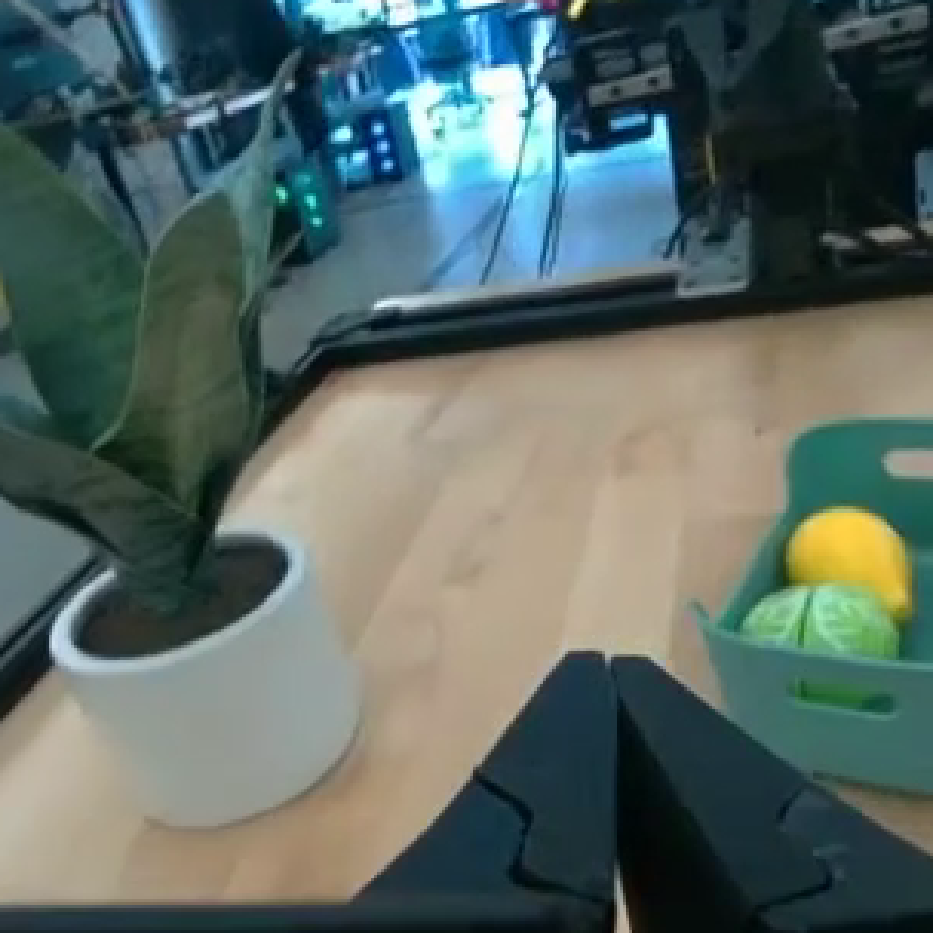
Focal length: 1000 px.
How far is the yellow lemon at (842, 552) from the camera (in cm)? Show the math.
Actual size: about 4.4 cm
Edge pixels: (793, 535), (909, 575)
Size in the image = sqrt((909 - 793)^2 + (575 - 535)^2) = 123 px
Depth = focal length * actual size / size in the image = 1000 * 4.4 / 123 = 35.8 cm
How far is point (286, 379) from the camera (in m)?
0.739
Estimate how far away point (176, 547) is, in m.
0.346
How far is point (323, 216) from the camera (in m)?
4.984
